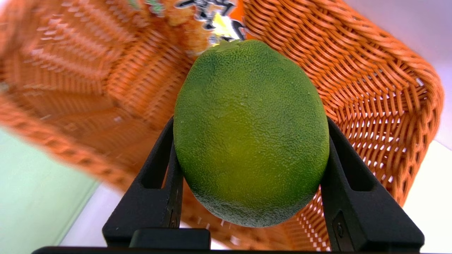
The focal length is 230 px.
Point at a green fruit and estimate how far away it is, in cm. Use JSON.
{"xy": [251, 136], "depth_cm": 7.9}
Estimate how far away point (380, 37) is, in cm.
17.5
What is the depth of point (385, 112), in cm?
19.8
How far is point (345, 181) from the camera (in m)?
0.081
